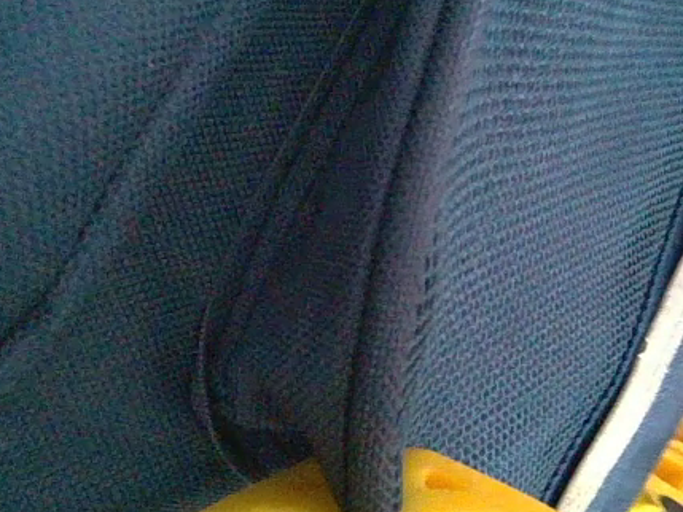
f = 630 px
(1) Estimate the distance from the camera to the point at 419,123. Measure in meters. Just the number.
Solution: 0.075
(2) In this picture, how far from the camera is the point at 83,267? Measure in meters. Just the number.
Solution: 0.091
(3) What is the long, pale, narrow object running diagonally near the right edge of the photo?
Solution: It appears to be a whitish strip of trim or edging beside the blue material.
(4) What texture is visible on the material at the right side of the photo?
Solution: A fine mesh of small holes
(5) Compared to the point at 344,431, how much farther from the lens is the point at 293,156? Measure in meters. Just the number.
Solution: 0.022
(6) i need the depth for the spot near 113,190
Measure in meters. Just the number.
Solution: 0.089
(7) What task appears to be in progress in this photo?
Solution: The gripper appears to be handling a piece of fabric.
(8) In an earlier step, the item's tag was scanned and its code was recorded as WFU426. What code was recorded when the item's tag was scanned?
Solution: The recorded code was WFU426.
